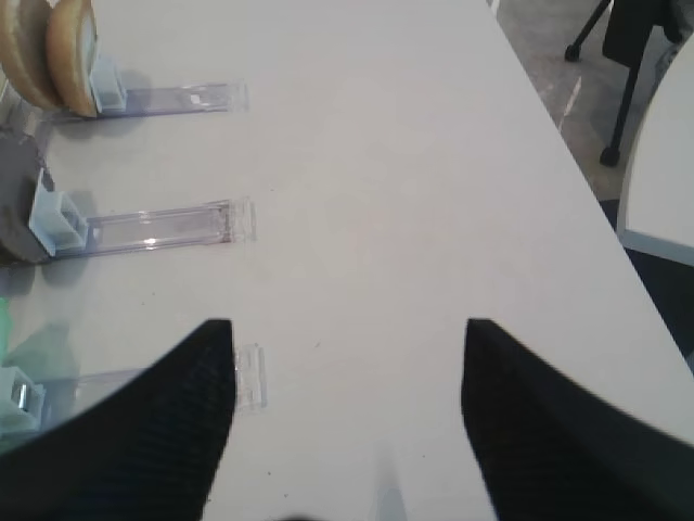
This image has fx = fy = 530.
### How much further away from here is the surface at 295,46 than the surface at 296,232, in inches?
5.1 in

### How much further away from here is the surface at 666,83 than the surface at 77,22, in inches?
6.6 in

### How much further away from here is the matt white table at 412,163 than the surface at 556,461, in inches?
13.0 in

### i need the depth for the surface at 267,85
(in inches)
17.7 in

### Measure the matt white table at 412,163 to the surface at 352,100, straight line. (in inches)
3.3 in

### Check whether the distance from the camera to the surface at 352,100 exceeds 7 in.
yes

